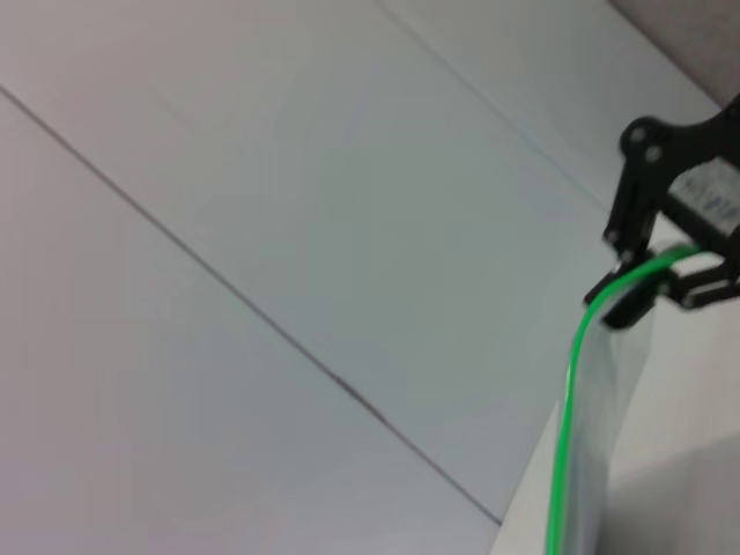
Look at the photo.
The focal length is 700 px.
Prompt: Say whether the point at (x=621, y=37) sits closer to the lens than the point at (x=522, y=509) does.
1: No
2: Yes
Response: 1

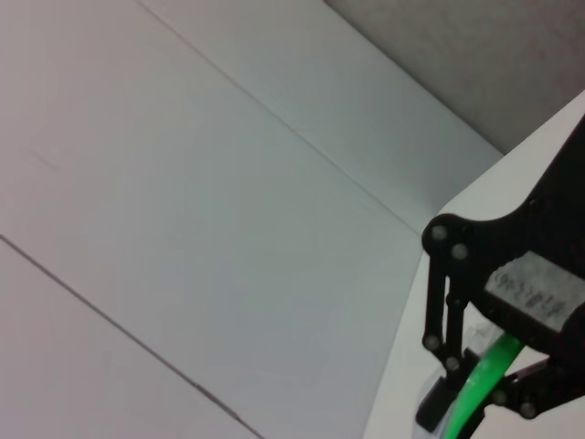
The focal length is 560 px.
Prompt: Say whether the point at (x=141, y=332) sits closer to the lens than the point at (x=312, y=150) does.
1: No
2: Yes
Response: 2

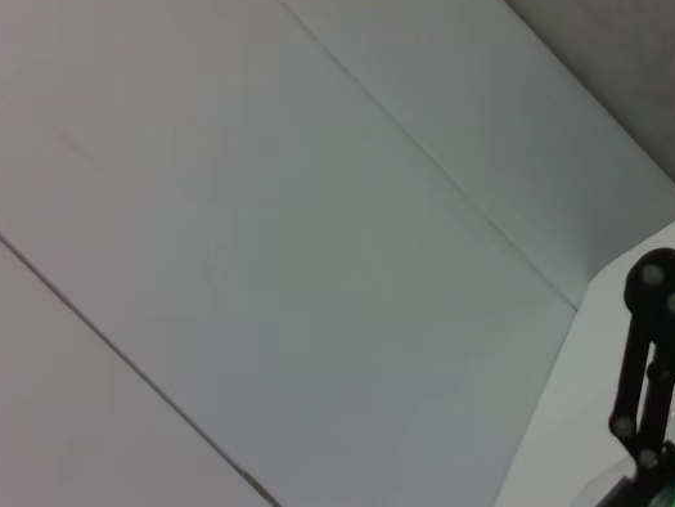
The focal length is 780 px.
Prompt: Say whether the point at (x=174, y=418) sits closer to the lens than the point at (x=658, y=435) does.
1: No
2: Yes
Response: 1

